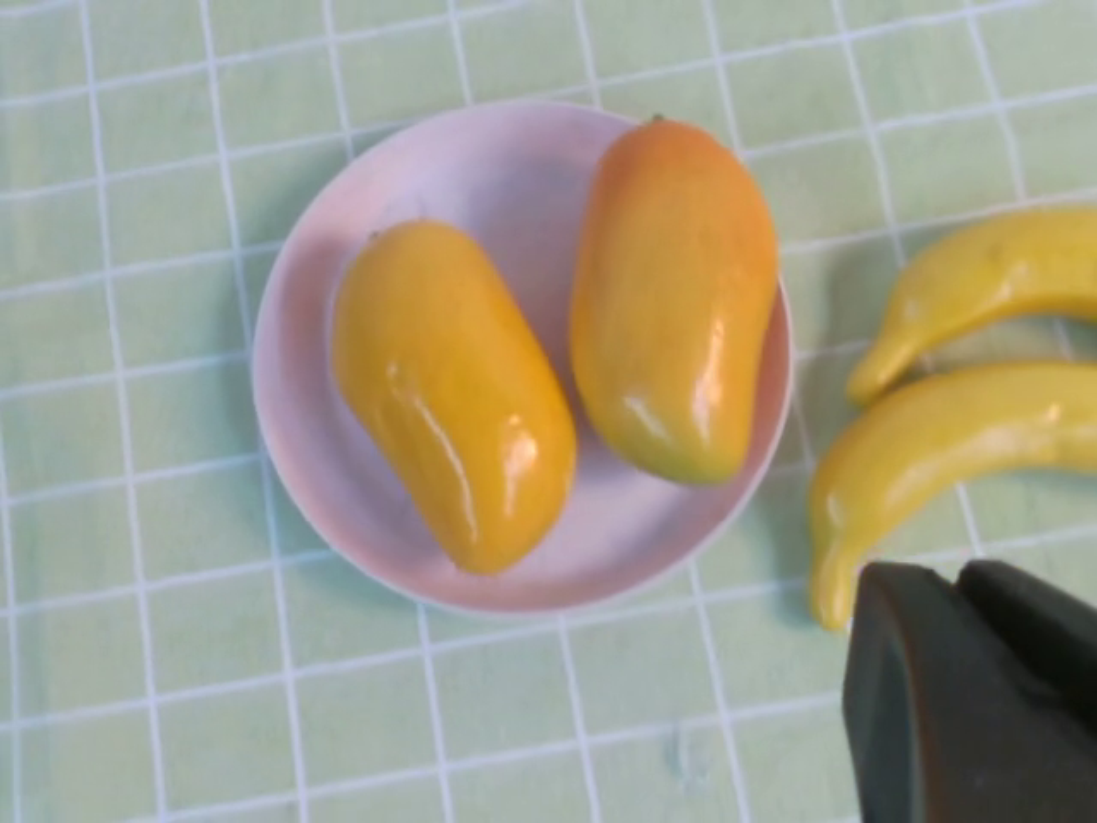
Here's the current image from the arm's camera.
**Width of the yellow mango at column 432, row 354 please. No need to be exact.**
Roughly 63 millimetres.

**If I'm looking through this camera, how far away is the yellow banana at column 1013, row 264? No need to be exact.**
Roughly 341 millimetres.

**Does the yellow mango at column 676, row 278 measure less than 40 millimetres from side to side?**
No.

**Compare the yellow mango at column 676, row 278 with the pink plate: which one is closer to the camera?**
The yellow mango.

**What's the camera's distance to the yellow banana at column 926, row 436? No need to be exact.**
Roughly 328 millimetres.

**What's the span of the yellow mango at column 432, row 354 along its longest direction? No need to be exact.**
Roughly 111 millimetres.

